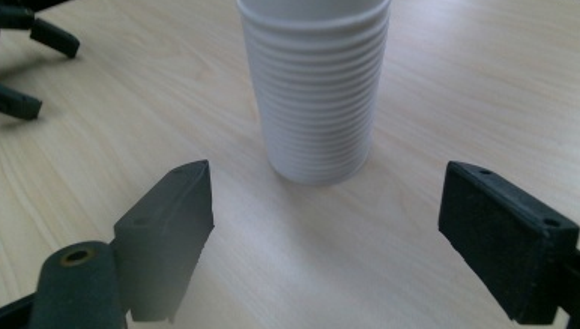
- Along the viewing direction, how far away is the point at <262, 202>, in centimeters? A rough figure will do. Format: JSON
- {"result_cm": 21}
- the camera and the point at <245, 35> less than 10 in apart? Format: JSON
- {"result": true}
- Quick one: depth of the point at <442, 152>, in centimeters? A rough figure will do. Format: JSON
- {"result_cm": 22}
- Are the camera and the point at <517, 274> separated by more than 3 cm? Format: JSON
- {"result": true}
